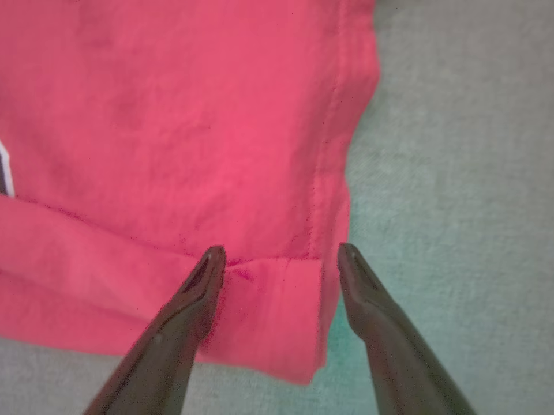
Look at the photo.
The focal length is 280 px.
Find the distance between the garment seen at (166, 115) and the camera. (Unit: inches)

4.6 in

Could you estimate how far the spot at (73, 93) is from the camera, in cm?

11.5 cm

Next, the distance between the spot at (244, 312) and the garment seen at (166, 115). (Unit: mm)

84 mm

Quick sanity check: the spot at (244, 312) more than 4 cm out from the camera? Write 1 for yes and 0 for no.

1

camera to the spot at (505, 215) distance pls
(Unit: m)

0.124 m

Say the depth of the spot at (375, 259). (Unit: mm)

123 mm

